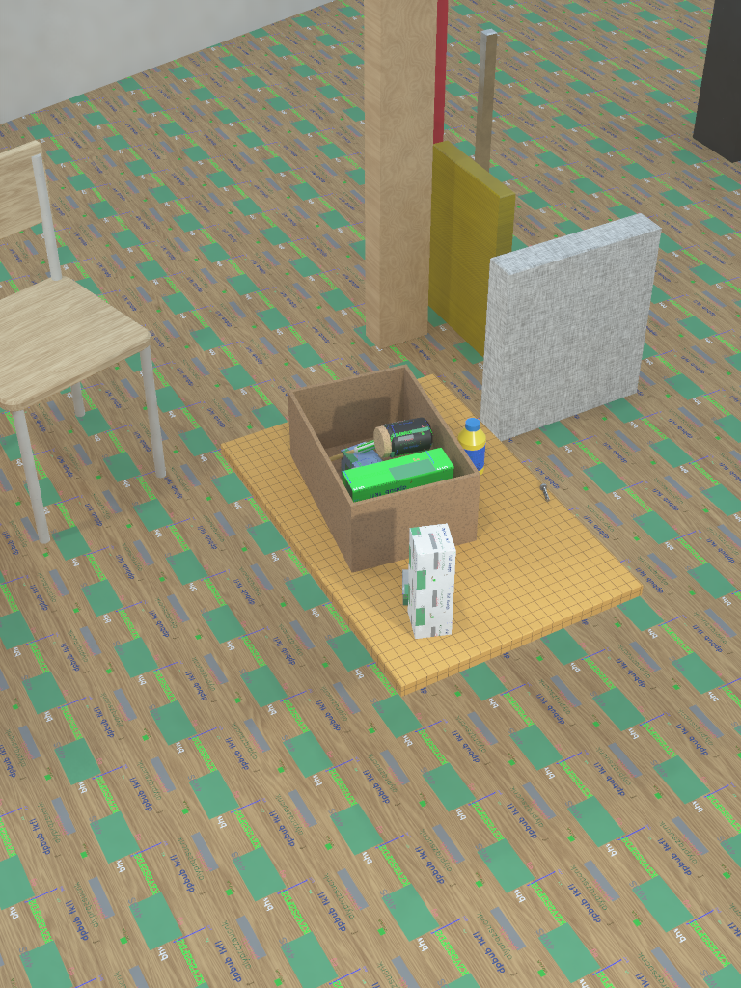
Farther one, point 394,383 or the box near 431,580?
Point 394,383.

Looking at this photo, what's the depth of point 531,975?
2.71 m.

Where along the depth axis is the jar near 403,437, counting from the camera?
I'd estimate 2.74 m.

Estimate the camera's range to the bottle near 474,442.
It's about 2.84 m away.

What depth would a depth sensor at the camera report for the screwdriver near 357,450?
Close to 2.82 m.

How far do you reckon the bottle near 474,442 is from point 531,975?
About 1.05 m.

